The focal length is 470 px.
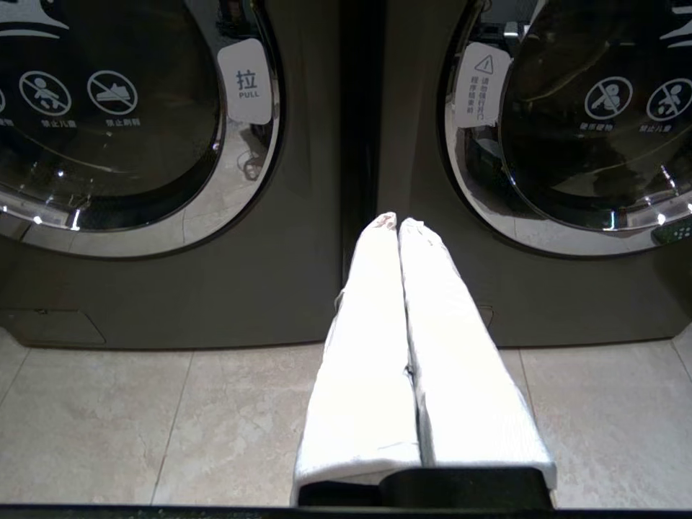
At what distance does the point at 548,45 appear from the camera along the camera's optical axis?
0.507 m

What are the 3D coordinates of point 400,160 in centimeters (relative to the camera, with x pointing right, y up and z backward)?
(7.1, 13.0, -62.2)

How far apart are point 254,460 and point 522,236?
581mm

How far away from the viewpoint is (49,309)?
0.840m

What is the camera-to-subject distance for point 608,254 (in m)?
0.722

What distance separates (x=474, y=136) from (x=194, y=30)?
13.23 inches

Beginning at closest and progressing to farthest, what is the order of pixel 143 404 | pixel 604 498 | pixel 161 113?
pixel 161 113 < pixel 604 498 < pixel 143 404

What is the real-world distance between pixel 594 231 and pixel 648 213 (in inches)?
3.23

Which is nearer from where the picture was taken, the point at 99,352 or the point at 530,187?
the point at 530,187

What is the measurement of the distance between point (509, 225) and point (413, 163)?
17.8cm

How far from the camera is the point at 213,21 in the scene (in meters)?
0.489

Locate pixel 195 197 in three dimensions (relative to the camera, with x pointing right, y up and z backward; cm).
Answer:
(-20.4, 8.5, -64.6)

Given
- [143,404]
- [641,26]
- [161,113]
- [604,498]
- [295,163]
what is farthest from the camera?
[143,404]

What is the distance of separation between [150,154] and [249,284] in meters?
0.271

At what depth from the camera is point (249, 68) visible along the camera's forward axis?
52.4cm

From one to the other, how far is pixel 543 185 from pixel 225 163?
429 millimetres

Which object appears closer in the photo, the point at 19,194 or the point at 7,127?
the point at 7,127

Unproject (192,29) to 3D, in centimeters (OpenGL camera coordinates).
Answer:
(-16.0, 24.1, -49.8)

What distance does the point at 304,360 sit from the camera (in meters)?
0.941

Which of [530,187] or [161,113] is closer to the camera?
[161,113]

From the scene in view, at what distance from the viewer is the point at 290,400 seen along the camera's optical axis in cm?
88.6

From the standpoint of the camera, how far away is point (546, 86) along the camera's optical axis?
21.36 inches

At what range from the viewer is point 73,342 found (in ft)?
3.027
